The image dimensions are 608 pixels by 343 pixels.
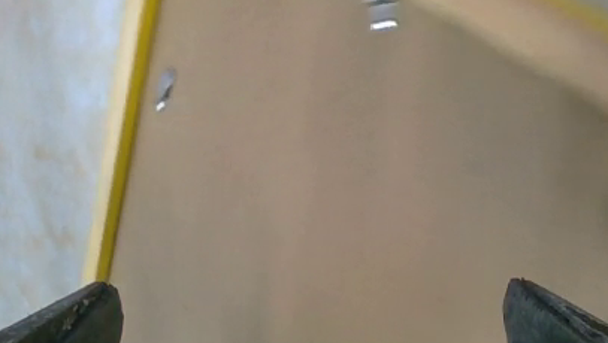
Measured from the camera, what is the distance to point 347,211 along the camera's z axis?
242 millimetres

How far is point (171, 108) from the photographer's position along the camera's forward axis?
0.32 m

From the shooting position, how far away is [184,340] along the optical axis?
0.34 m

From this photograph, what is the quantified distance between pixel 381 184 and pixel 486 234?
1.71 inches

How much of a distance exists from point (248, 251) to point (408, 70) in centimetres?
11.9

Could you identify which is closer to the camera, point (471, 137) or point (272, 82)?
point (471, 137)

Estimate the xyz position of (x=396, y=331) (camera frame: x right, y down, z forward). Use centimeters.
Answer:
(3.4, 5.9, 23.4)

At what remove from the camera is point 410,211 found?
22.1 centimetres

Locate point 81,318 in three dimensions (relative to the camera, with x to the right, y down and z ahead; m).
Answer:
(-0.042, 0.028, 0.123)

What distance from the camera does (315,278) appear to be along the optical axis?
260 mm

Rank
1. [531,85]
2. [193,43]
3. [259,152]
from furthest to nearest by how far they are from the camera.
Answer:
[193,43]
[259,152]
[531,85]

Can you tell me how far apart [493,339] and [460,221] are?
4.0 centimetres

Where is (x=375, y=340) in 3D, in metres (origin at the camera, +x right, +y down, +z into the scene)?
(0.028, 0.065, 0.242)

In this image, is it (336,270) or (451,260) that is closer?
(451,260)

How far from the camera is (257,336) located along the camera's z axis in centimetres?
29.5

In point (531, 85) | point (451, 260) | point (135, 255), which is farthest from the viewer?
point (135, 255)

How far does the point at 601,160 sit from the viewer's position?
0.17 metres

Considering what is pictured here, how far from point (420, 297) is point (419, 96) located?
70mm

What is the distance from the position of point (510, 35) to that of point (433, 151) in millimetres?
45

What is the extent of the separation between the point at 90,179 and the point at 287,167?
6.94 inches

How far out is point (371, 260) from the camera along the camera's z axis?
0.24 meters

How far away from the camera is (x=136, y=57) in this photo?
322 mm
